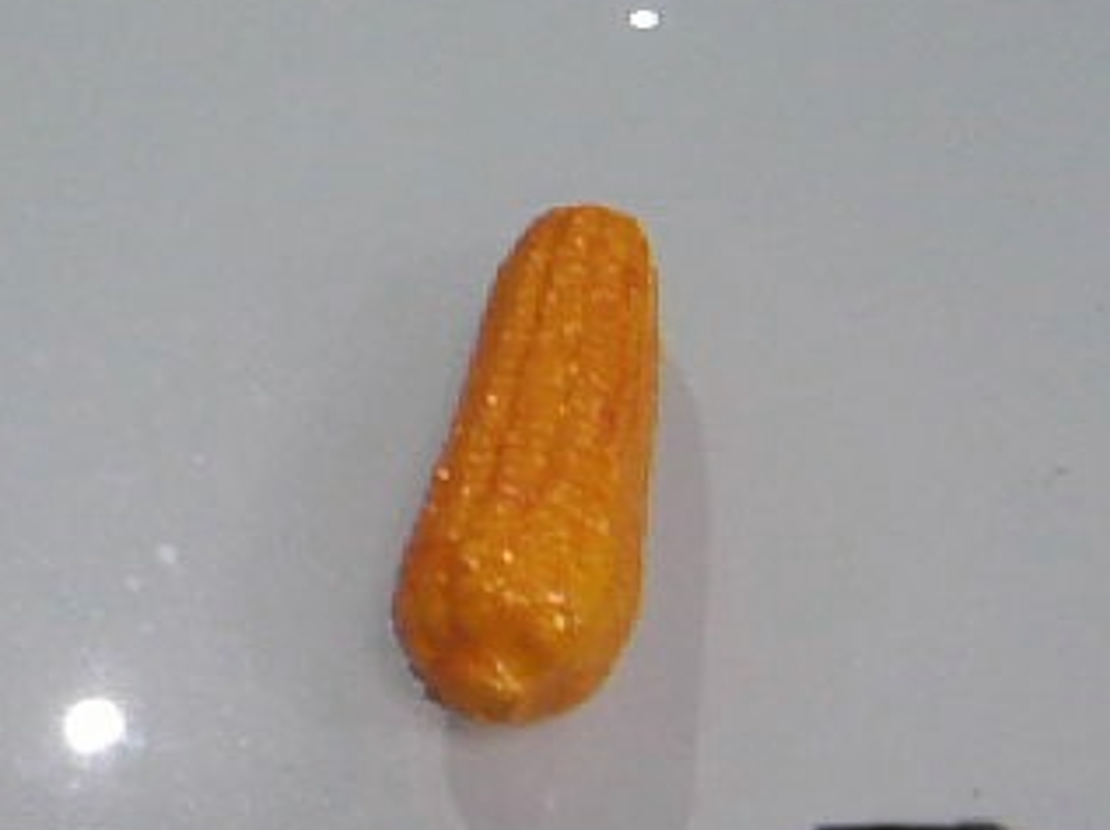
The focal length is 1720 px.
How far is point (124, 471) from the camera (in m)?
0.39
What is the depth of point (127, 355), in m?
0.41
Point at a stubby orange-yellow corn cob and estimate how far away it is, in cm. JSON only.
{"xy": [523, 569], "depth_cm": 31.9}
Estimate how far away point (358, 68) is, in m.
0.47
